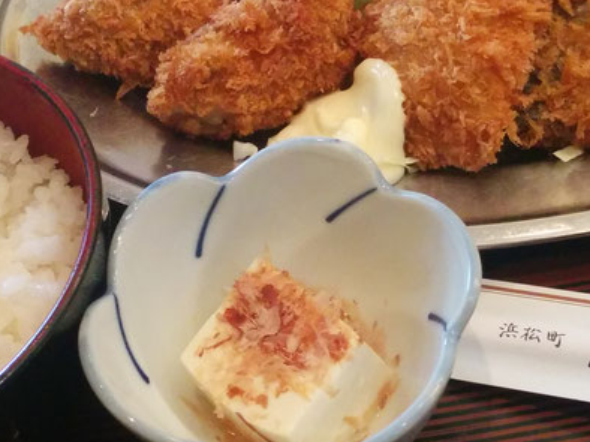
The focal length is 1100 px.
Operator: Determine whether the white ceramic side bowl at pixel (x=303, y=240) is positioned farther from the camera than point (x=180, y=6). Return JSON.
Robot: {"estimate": false}
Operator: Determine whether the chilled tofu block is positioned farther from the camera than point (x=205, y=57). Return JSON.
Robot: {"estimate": false}
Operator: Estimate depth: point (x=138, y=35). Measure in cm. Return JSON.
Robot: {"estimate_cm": 33.4}
